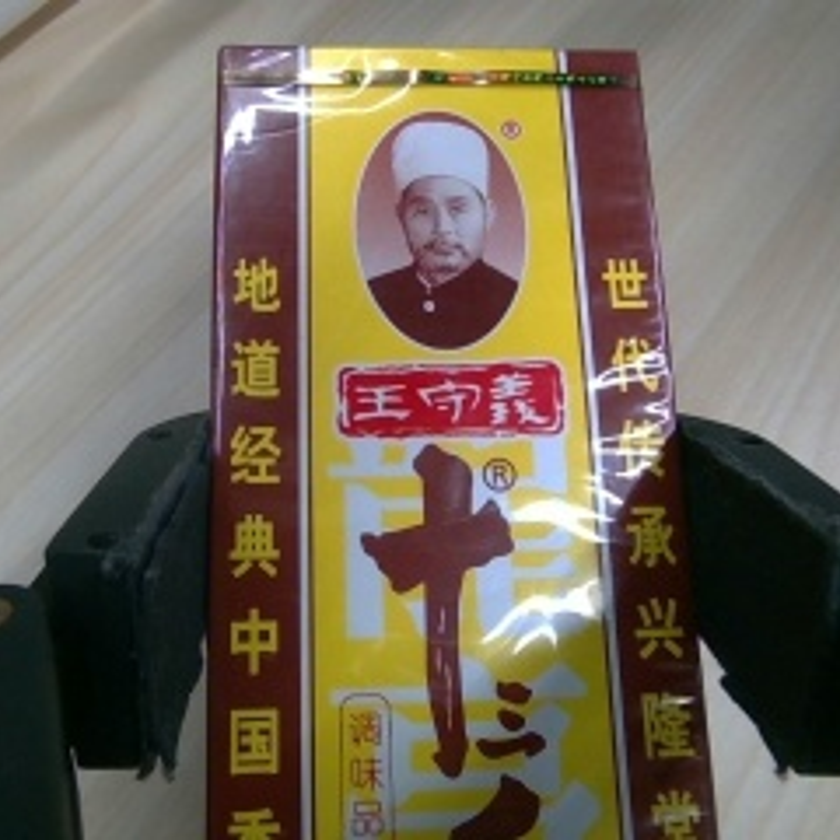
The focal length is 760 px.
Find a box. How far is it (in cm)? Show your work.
Pixel: (456, 677)
Opposite edges: (215, 444), (673, 444)
Size in the image = 673 − 215 = 458 px
Physical size ≈ 5.0 cm
Depth = focal length × physical size / size in the image = 760 × 5.0 / 458 = 8.3 cm
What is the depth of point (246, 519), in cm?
7.9
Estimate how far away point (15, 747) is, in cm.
4.7
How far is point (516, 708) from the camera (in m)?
0.08
